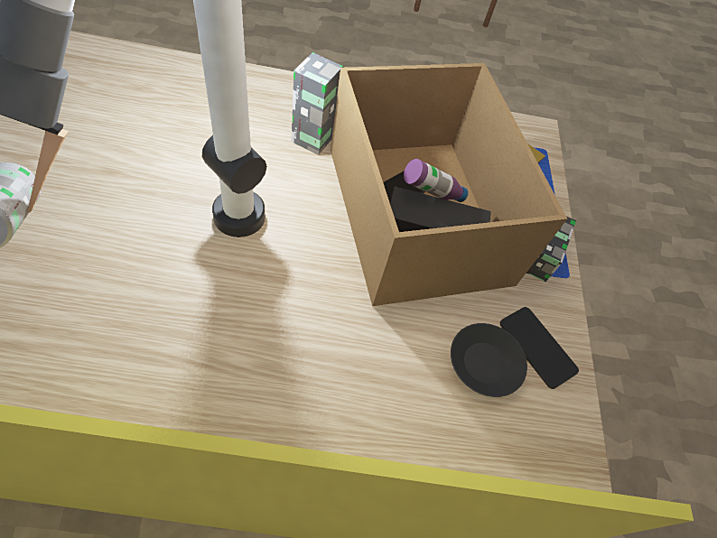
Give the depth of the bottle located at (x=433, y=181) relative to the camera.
95.1 centimetres
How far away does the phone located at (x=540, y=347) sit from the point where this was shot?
97.3 centimetres
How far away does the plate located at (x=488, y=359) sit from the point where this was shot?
95.1 centimetres
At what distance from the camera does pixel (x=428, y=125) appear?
116.6 centimetres
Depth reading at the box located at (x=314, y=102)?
105.6 centimetres
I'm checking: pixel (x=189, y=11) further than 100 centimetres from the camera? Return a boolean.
True
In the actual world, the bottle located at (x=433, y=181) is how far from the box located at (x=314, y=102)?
30.5 centimetres
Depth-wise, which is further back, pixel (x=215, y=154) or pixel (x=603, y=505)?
Pixel (x=215, y=154)
